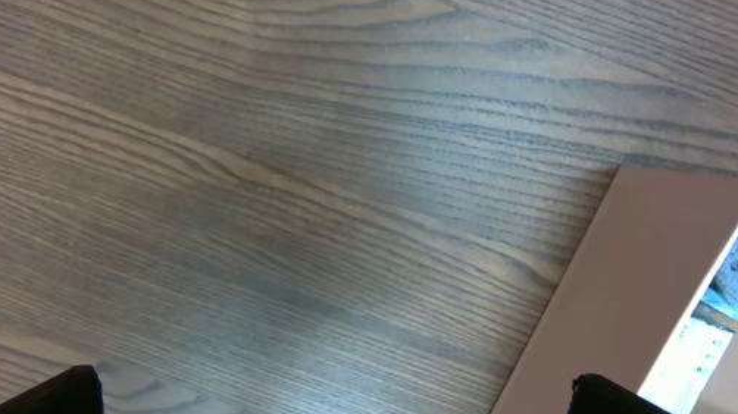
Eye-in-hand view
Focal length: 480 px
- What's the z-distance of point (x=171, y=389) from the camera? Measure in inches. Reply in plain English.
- Somewhere near 12.2 inches.
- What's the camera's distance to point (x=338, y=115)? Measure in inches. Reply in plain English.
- 11.2 inches or so.
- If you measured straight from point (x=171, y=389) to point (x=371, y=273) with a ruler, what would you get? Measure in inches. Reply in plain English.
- It comes to 6.2 inches.
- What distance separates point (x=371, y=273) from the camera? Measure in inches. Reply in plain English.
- The camera is 11.8 inches from point (x=371, y=273).
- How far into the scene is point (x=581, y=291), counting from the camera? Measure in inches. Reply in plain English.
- It's about 10.8 inches away.
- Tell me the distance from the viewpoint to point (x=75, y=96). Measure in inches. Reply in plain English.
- It's roughly 11.1 inches from the lens.
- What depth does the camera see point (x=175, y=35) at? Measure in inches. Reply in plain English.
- 10.9 inches, roughly.
